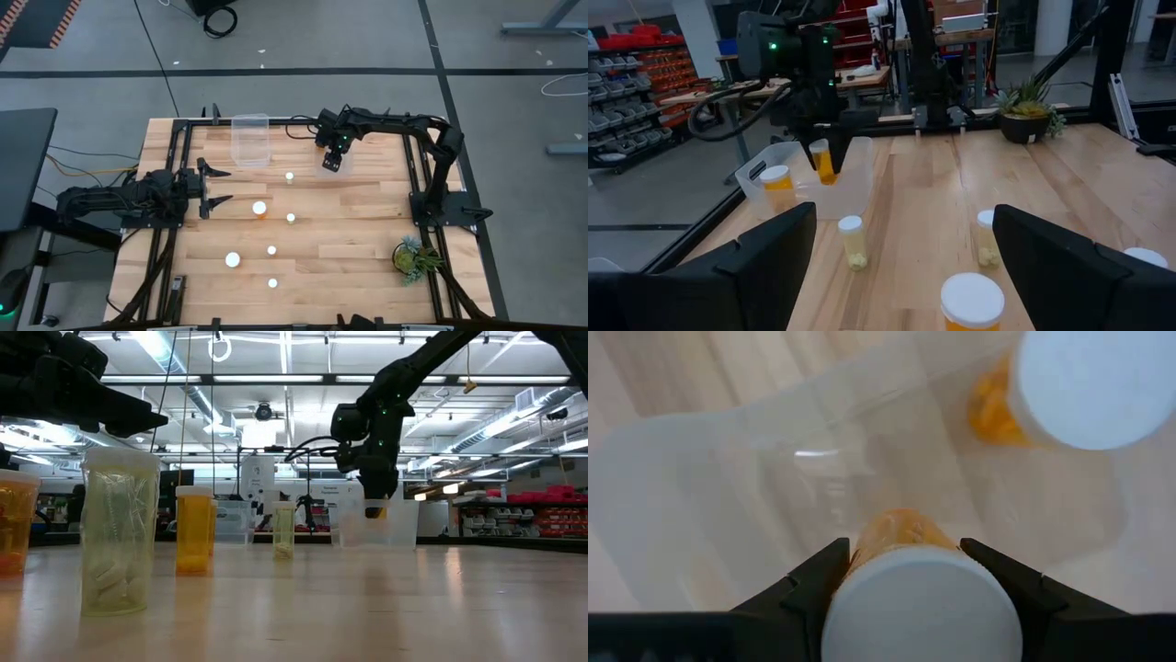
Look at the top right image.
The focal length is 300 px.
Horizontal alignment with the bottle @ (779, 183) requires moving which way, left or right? Left.
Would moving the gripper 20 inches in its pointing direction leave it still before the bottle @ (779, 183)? No.
